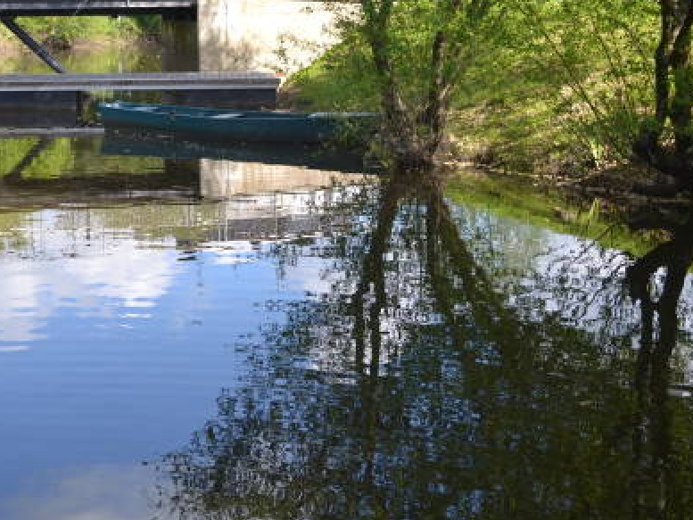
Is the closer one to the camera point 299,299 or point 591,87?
point 299,299

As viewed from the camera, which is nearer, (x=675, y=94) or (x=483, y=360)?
(x=483, y=360)

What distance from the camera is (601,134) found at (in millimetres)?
22046

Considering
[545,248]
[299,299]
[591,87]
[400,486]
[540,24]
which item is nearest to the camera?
[400,486]

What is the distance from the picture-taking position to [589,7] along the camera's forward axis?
2030 centimetres

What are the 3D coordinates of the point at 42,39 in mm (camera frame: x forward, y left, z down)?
(78175, 18432, -13362)

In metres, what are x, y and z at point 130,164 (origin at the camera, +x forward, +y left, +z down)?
(28.21, 4.70, -2.08)

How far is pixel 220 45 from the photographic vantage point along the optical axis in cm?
4078

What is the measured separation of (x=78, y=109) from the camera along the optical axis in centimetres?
3921

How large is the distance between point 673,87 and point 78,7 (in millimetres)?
24041

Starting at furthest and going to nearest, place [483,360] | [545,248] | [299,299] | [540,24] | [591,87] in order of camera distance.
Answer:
[591,87]
[540,24]
[545,248]
[299,299]
[483,360]

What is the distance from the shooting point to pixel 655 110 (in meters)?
20.3

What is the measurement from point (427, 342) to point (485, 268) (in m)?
3.99

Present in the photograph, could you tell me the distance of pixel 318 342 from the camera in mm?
12457

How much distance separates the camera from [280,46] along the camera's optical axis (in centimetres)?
4104

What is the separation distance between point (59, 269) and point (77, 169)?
11.8 meters

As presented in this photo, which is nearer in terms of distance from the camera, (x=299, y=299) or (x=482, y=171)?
(x=299, y=299)

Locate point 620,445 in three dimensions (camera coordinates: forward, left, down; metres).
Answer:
(9.58, -1.98, 1.35)

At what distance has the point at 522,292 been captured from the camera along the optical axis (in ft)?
48.6

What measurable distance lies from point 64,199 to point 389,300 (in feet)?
33.7

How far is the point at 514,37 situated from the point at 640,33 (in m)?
2.18

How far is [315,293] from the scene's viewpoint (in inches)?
578

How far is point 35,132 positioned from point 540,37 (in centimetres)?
1777
